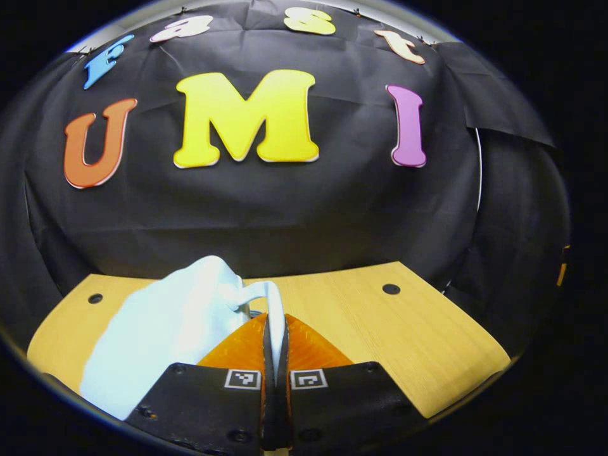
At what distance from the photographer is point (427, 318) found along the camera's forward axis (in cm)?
38.1

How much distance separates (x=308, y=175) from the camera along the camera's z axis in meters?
0.47

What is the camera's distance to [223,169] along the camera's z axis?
406 millimetres

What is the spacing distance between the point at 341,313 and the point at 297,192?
338 millimetres

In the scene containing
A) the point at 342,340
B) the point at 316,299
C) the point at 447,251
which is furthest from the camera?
the point at 447,251

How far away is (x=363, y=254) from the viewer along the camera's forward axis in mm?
595

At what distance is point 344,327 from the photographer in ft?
1.23

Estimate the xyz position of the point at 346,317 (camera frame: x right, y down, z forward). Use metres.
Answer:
(0.100, 0.225, 0.402)

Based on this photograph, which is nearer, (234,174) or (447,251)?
(234,174)

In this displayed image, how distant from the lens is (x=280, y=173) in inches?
17.66

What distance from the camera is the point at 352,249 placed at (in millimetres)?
577

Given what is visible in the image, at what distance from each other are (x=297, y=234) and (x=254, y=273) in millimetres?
170

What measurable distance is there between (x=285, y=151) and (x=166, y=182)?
0.29 metres

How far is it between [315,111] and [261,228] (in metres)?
0.36

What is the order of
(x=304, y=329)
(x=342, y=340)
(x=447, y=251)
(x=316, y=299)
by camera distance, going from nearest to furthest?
(x=304, y=329)
(x=342, y=340)
(x=316, y=299)
(x=447, y=251)

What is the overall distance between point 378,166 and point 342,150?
11.9 centimetres

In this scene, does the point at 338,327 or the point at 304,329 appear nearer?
the point at 304,329

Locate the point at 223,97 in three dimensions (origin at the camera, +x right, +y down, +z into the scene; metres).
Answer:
(-0.174, -0.349, 0.344)

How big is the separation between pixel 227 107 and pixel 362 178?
1.295 ft

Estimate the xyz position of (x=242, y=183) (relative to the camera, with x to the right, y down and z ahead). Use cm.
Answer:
(-13.7, -11.5, 43.1)

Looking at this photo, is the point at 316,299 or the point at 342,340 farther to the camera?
the point at 316,299

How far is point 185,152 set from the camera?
36.5 centimetres

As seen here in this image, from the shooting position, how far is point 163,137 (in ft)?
1.09
